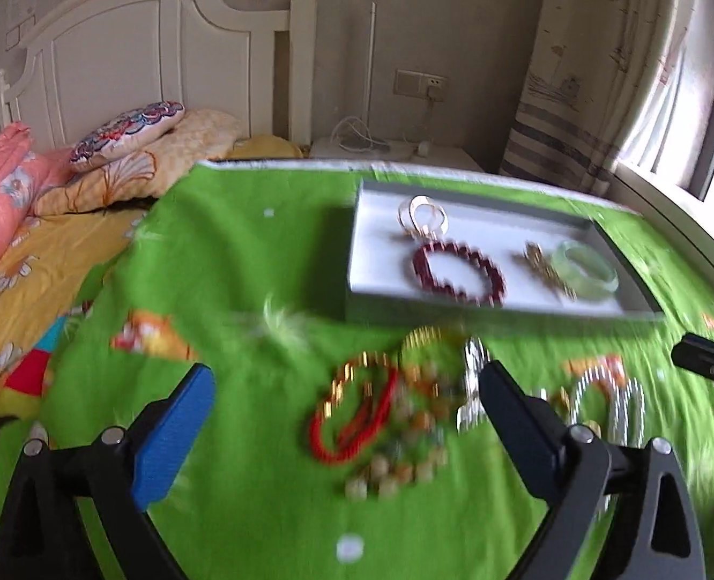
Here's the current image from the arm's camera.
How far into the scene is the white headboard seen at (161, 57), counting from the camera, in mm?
731 mm.
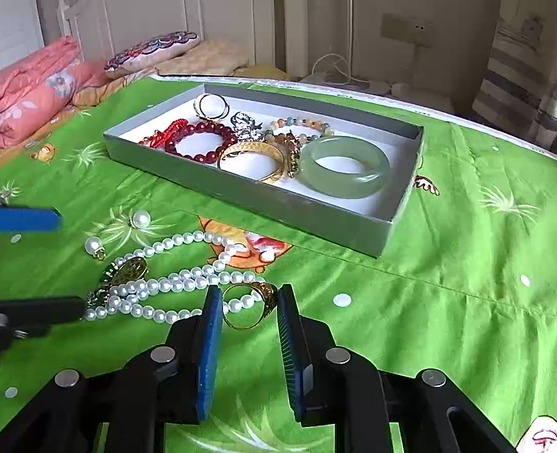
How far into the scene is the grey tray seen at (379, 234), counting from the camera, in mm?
185 mm.
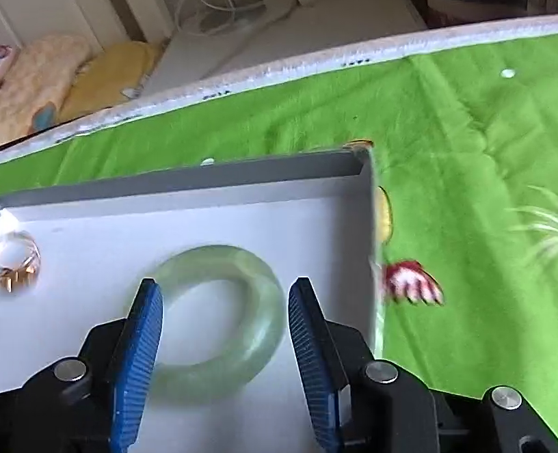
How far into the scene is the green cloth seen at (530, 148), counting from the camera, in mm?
205 mm.
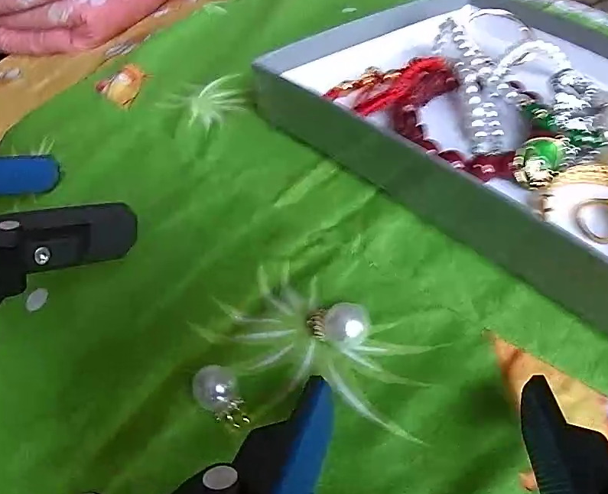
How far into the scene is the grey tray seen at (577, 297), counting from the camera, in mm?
124 mm.
